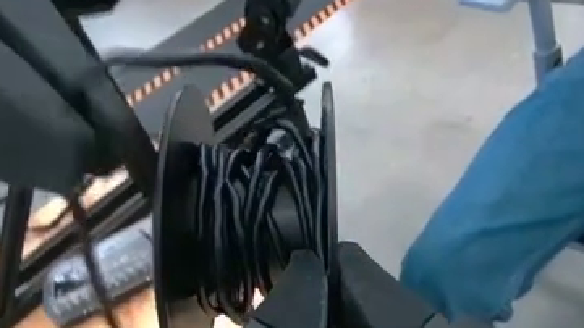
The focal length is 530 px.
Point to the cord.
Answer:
[249, 215]

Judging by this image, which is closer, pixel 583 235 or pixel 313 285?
pixel 313 285

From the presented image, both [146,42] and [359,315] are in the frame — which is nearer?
[359,315]

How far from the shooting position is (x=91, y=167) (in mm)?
76

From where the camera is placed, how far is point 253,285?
121 mm

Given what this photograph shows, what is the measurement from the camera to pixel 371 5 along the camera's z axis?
2657 mm

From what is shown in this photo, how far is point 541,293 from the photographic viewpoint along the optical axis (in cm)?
121.6

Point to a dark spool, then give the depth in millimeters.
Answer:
(186, 249), 120 millimeters

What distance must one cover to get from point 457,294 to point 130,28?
3.227 m

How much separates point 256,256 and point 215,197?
0.054 feet

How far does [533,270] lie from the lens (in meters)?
0.668

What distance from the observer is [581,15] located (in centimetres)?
198.8

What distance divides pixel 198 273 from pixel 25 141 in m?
0.060

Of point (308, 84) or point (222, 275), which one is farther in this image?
point (308, 84)

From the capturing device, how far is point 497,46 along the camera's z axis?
205.2 centimetres

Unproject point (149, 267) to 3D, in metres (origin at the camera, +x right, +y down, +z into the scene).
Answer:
(-0.146, 0.107, 0.533)

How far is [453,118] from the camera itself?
1797 millimetres

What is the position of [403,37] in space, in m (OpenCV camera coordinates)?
(0.487, -0.549, 2.317)

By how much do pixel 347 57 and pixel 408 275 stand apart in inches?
70.21
